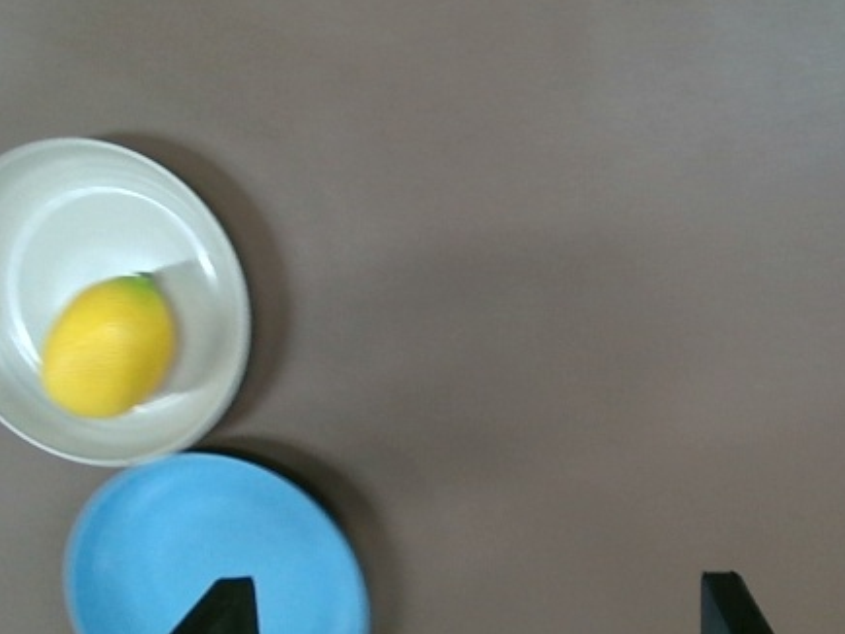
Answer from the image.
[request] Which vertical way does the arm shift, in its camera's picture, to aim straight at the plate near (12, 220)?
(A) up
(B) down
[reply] A
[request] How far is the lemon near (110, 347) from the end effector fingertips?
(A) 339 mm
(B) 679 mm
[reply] A
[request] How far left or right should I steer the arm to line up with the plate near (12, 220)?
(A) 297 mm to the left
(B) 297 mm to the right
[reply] A
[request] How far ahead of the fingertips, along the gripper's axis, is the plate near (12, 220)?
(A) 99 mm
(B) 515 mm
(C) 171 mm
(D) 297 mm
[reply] D
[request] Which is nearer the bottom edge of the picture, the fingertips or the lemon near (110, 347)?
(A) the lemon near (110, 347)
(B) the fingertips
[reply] B
